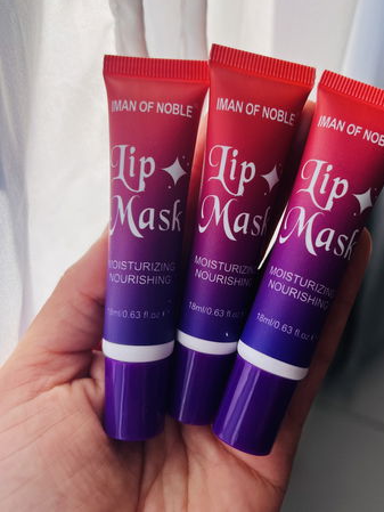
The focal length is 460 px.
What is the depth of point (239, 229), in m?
0.124
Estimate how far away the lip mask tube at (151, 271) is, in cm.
13.2
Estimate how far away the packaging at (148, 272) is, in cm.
13.2
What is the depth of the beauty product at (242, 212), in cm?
13.4
